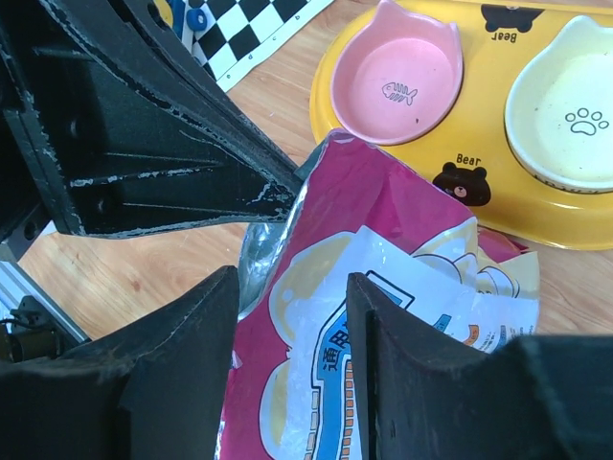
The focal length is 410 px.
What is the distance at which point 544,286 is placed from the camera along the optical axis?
370 mm

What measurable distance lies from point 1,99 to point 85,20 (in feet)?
0.095

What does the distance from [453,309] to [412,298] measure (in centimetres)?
2.8

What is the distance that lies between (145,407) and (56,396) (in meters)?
0.021

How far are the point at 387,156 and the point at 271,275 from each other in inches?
2.45

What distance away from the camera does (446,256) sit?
18.0cm

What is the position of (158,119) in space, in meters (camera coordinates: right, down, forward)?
(-0.045, -0.034, 0.125)

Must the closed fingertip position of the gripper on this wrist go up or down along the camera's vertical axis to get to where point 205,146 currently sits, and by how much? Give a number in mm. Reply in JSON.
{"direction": "up", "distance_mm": 44}

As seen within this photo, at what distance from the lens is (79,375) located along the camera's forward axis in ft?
0.156

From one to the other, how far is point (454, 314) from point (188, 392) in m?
0.147

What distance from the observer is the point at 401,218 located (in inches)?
6.59

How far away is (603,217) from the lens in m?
0.323

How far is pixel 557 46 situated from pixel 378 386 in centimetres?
35.8

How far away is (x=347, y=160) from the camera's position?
14.8 centimetres

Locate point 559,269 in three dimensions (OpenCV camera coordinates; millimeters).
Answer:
(227, 36, 365)

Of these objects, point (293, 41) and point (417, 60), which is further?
point (293, 41)

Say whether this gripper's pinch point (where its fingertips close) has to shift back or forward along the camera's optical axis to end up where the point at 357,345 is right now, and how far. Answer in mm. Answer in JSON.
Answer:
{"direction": "back", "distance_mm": 45}

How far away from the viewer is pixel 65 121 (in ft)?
0.385

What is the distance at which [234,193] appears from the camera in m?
0.144

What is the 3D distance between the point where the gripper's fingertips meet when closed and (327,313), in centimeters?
3.1

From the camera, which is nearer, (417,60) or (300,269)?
(300,269)

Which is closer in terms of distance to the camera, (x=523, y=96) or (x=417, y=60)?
(x=523, y=96)

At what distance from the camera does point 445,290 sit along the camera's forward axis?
188mm

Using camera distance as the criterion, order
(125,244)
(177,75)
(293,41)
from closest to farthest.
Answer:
(177,75)
(293,41)
(125,244)

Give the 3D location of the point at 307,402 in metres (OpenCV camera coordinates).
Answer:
(0.001, 0.074, 0.175)

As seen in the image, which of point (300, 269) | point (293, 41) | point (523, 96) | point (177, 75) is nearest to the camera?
point (177, 75)

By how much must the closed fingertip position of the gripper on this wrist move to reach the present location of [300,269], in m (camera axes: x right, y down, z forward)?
(0.003, -0.002, 0.009)
